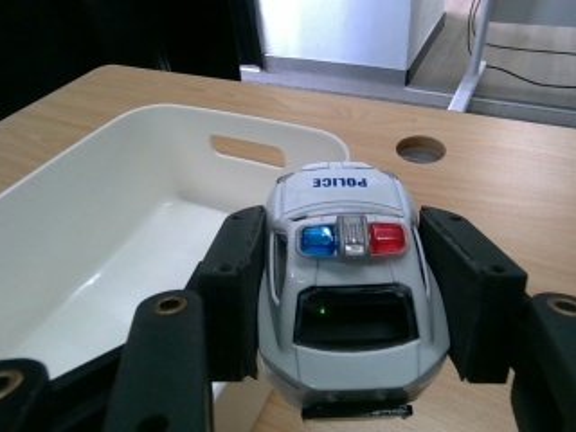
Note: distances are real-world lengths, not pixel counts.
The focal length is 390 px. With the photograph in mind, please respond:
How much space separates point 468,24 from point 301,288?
250.2 centimetres

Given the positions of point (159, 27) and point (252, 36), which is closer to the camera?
point (159, 27)

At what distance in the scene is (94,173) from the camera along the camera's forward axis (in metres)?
0.310

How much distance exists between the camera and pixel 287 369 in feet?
0.250

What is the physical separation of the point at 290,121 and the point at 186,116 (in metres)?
0.168

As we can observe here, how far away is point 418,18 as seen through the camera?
1.666 m

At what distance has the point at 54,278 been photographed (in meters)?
0.299

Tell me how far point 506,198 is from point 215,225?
0.837 feet

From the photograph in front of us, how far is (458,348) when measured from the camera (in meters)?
0.077

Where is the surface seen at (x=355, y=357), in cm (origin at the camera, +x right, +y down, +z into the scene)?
(1.3, 2.7, 7.5)

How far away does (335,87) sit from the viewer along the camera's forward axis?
180.1cm

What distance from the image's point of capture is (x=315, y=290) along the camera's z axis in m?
0.082

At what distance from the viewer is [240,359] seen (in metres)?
0.076

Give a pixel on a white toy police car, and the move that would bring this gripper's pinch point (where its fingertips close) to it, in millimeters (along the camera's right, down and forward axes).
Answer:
[346, 270], offset (-2, 5, -28)

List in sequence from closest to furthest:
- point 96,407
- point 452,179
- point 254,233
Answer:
1. point 96,407
2. point 254,233
3. point 452,179

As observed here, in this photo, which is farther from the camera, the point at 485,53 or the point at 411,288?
the point at 485,53

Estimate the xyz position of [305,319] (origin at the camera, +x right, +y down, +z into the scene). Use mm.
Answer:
(4, 21, 81)

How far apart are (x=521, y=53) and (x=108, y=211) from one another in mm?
2078
